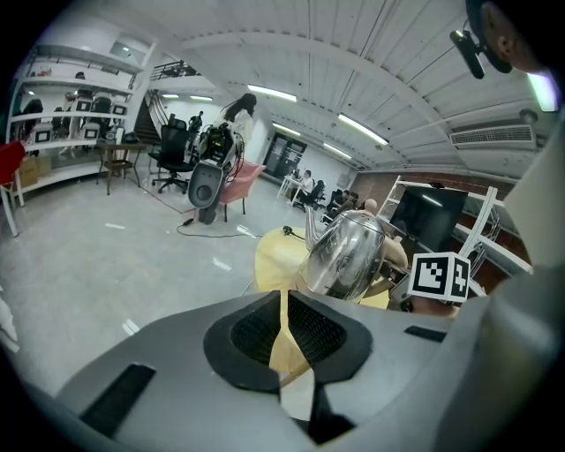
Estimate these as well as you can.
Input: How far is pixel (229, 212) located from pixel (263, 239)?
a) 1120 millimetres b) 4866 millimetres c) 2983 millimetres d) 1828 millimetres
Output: d) 1828 millimetres
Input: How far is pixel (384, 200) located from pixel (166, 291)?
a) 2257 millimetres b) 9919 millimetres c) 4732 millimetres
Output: c) 4732 millimetres
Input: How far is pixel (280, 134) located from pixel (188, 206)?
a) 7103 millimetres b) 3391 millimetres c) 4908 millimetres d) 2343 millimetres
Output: c) 4908 millimetres
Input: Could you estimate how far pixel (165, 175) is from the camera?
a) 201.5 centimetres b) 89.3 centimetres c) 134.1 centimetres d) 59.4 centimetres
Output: a) 201.5 centimetres
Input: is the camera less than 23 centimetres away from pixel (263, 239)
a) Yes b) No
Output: b) No
